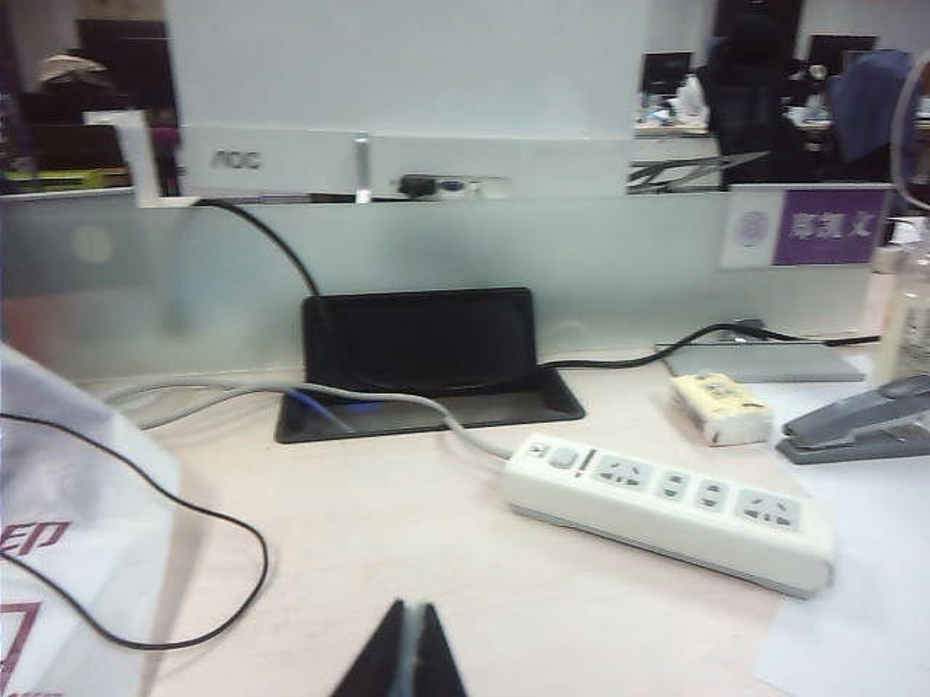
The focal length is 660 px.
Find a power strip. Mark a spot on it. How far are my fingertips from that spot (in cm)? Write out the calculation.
Where the fingertips would meet: at (412, 614), depth ≈ 9.5 cm
Power strip: at (760, 536), depth ≈ 37.2 cm
Ahead = object depth − fingertip depth = 37.2 − 9.5 = 27.7 cm
Right of the fingertips ≈ 16.8 cm
Down from the fingertips ≈ 6.7 cm
Straight-line distance = √(ahead² + right² + down²) = √(27.7² + 16.8² + 6.7²) = 33.1 cm
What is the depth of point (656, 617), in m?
0.36
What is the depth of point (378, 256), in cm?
63.5
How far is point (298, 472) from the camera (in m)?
0.49
